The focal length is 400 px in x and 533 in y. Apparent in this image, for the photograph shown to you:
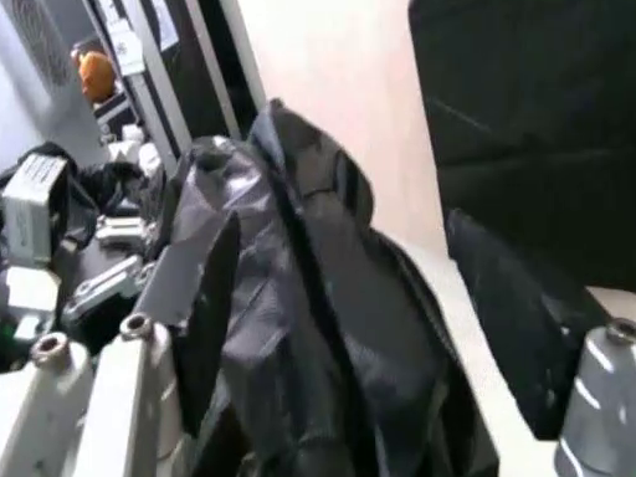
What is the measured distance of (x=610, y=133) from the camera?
0.34 meters

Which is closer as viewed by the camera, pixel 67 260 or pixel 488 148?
pixel 67 260

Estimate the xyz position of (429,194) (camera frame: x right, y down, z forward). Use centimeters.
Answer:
(15.0, -4.5, 55.5)

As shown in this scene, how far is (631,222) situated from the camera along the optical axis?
355 mm

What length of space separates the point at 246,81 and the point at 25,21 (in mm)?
834

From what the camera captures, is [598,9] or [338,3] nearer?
[598,9]

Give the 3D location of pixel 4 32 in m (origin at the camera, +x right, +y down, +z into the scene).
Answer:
(-0.997, -0.490, 1.228)

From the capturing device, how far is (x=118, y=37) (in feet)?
3.25

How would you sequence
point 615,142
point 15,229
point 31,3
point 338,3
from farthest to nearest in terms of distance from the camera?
1. point 31,3
2. point 338,3
3. point 615,142
4. point 15,229

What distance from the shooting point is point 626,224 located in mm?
359

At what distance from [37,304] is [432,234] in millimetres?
477

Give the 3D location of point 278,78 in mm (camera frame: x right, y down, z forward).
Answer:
(-73, -219, 733)

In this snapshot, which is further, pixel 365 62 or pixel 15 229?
pixel 365 62

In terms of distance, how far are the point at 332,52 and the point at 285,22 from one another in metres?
0.11

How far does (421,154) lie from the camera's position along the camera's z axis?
1.748 feet

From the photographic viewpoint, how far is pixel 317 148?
16.8 centimetres

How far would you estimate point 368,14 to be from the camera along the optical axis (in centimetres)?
50.1

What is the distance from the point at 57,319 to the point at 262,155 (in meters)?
0.19

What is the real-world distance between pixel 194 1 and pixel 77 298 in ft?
3.27

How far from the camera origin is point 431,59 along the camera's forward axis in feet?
1.23

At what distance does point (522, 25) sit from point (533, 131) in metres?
0.07

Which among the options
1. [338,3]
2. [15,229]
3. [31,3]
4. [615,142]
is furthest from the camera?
[31,3]

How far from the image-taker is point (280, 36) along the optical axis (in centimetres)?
67.2
